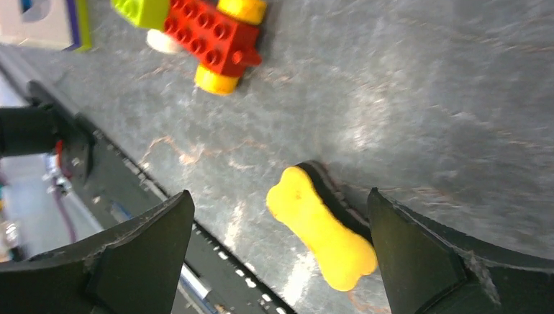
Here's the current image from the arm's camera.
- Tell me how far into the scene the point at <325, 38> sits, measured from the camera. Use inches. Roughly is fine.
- ~7 inches.
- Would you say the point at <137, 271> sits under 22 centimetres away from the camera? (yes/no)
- Yes.
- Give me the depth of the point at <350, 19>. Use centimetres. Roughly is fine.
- ~16 centimetres.
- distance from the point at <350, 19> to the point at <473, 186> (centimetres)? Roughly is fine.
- ~10 centimetres.
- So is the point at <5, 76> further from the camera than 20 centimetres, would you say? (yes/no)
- Yes.
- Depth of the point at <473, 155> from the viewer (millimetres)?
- ~136 millimetres.
